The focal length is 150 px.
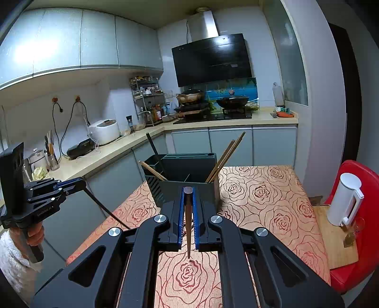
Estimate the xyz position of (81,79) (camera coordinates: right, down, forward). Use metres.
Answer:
(-0.991, -0.693, 0.938)

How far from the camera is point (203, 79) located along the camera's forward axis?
4.775ft

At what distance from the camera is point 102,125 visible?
109.8cm

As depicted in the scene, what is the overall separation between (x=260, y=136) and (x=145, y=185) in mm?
924

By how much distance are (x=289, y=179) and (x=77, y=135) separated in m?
1.664

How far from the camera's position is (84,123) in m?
1.201

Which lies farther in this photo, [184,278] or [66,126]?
[66,126]

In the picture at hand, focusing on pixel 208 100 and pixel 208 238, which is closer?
pixel 208 238

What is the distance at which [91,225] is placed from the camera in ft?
2.171

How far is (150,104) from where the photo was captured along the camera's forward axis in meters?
1.617

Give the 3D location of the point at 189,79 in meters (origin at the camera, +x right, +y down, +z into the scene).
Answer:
(0.013, -0.858, 1.514)

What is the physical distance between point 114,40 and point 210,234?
160.2 cm

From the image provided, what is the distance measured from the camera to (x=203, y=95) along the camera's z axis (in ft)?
4.630

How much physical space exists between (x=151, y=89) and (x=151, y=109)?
12.37 inches

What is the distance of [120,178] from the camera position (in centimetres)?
91.6

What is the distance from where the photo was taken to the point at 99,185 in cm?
75.6

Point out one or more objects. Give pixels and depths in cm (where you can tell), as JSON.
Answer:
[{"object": "white kettle", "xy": [343, 201]}, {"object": "brown chopstick", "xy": [188, 225]}, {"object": "red chair", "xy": [351, 280]}, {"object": "rice cooker", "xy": [104, 131], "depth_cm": 109.8}]

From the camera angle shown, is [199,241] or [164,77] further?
[164,77]
